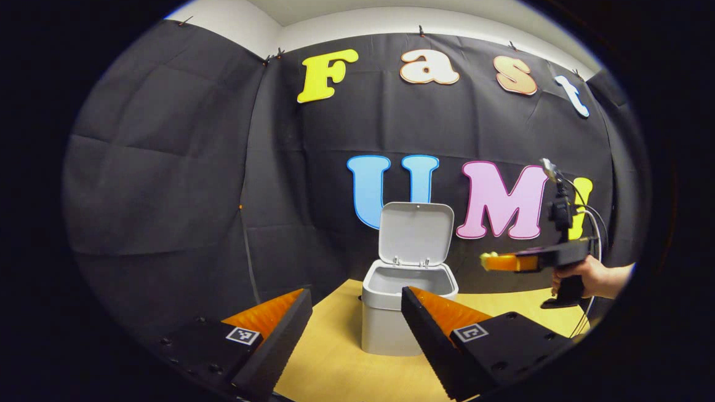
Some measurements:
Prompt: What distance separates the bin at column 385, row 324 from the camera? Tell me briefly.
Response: Measured from the camera, the bin at column 385, row 324 is 352 mm away.

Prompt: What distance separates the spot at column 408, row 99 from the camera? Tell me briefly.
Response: Measured from the camera, the spot at column 408, row 99 is 641 mm away.

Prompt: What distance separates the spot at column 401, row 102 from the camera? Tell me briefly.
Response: Measured from the camera, the spot at column 401, row 102 is 653 mm away.

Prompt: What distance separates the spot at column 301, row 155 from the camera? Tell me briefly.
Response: Measured from the camera, the spot at column 301, row 155 is 811 mm away.

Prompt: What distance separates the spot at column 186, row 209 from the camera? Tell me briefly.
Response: Measured from the camera, the spot at column 186, row 209 is 519 mm away.

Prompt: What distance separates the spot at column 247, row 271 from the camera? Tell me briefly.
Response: Measured from the camera, the spot at column 247, row 271 is 731 mm away.

